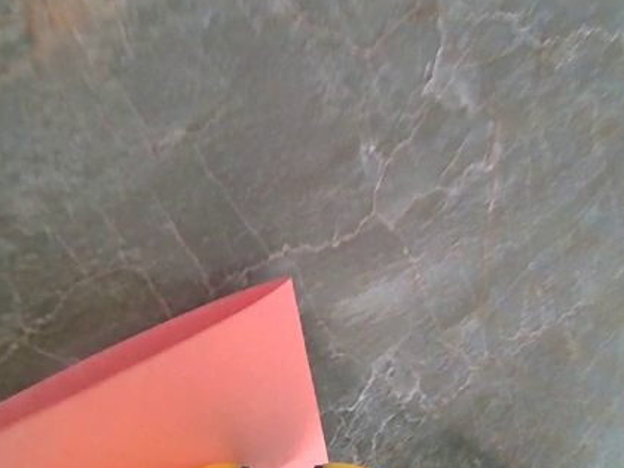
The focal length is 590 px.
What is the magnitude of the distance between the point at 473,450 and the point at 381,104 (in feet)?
0.307

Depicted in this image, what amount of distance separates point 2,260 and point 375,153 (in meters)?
0.061

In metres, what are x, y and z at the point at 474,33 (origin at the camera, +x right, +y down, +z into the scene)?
(0.029, -0.036, 0.110)

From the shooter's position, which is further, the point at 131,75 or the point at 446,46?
the point at 446,46

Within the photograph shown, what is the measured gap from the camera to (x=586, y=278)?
16.0 centimetres

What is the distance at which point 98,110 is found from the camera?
0.234 feet

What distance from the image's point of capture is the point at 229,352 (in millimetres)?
86

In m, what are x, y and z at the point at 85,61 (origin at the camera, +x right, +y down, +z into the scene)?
(-0.027, -0.020, 0.069)

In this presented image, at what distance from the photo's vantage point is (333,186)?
0.098m

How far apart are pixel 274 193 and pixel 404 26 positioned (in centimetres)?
3.6

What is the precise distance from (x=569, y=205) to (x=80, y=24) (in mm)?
120

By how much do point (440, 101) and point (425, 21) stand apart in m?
0.014

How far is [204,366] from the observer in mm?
84

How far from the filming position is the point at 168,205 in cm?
8.0

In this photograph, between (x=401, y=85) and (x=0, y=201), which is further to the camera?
(x=401, y=85)

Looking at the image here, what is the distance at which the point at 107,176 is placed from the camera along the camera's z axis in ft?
0.241

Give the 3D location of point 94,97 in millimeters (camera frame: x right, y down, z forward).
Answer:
(-27, -17, 71)

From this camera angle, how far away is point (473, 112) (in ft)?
0.378

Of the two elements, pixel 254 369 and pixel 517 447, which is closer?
pixel 254 369

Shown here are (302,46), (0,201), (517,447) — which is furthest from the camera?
(517,447)

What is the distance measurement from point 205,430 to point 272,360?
1.5 centimetres

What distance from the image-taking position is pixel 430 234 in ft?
0.380

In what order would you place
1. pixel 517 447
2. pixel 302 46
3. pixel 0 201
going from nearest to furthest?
pixel 0 201, pixel 302 46, pixel 517 447
